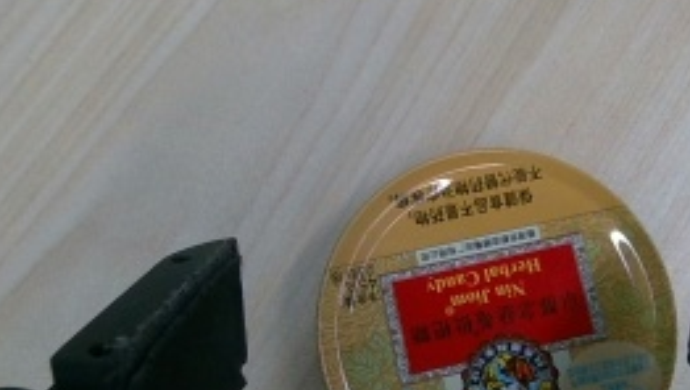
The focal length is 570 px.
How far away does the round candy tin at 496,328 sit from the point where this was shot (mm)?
106 mm.

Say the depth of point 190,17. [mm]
153 mm.

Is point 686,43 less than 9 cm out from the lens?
No.

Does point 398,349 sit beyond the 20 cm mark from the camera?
No.

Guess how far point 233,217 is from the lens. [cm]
14.1 cm.

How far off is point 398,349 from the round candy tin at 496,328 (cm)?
1.9 cm.

